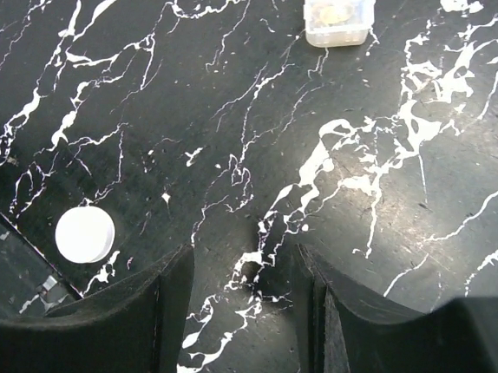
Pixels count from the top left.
Q1. Grasp planning: width of the white round cap? [cm] Tell me briefly.
A1. Maybe 4.1 centimetres.

